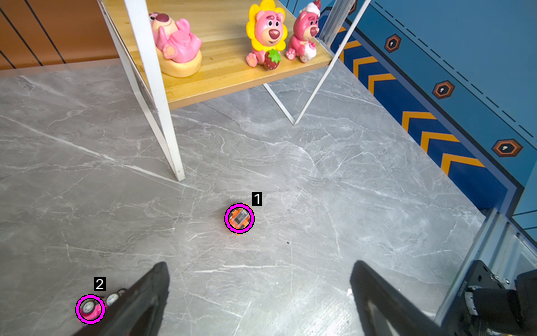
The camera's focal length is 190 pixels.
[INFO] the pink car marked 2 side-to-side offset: left: 184 mm
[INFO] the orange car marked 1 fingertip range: 201 mm
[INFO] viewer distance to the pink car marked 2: 204 mm
